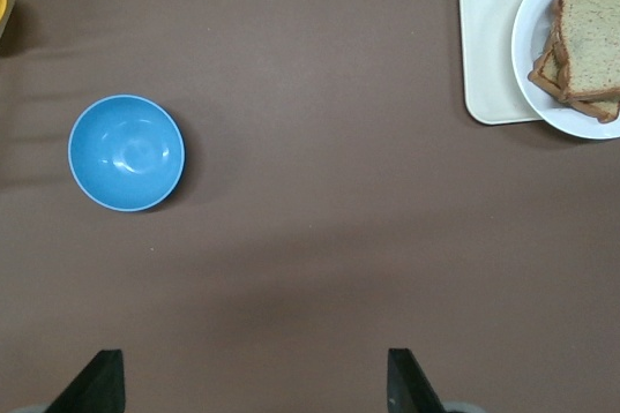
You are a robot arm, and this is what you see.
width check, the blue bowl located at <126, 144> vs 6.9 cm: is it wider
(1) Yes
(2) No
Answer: 1
